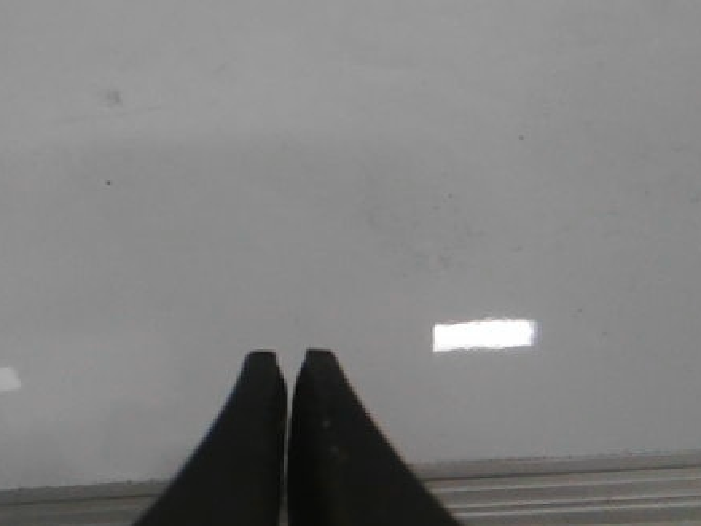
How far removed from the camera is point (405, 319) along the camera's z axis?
0.494 ft

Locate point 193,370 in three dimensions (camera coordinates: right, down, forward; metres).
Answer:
(-0.030, 0.021, 0.153)

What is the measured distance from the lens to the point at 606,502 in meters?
0.149

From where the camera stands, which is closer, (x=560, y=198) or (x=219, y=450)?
(x=219, y=450)

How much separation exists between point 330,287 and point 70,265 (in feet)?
0.172

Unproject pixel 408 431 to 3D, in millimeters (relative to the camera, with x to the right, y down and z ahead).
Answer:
(11, 31, 151)

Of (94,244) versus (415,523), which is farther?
(94,244)

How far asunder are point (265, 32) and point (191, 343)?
0.063m

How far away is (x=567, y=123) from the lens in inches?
6.00

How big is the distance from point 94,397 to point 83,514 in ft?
0.069

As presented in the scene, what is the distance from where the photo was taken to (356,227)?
0.151 m

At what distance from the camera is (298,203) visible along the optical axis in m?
0.151

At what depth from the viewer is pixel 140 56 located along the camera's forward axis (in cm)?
15.5

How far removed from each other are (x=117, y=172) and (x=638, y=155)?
0.101 m

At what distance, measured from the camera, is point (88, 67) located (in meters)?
0.155

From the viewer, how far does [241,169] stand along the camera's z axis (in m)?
0.152

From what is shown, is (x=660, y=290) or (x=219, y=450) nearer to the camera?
(x=219, y=450)

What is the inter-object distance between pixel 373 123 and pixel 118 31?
0.056 meters

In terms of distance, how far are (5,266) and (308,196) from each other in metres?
0.063

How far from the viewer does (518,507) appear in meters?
0.149

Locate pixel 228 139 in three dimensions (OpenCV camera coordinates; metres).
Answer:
(-0.024, -0.024, 0.153)
